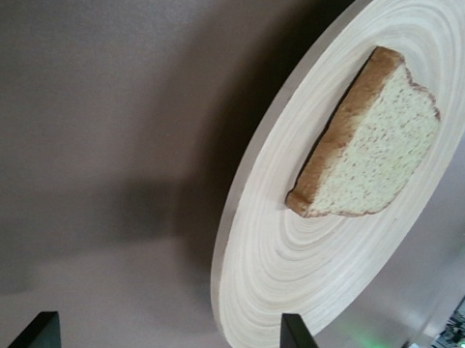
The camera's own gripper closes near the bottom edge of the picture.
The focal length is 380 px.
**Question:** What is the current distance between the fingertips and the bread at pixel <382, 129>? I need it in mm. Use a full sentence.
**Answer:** The bread at pixel <382, 129> lies roughly 204 mm from the fingertips.

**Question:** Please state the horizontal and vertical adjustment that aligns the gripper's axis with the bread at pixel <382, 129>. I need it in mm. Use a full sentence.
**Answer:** Aligning the claw with the bread at pixel <382, 129> in the gripper's own frame takes 143 mm right and 99 mm up.

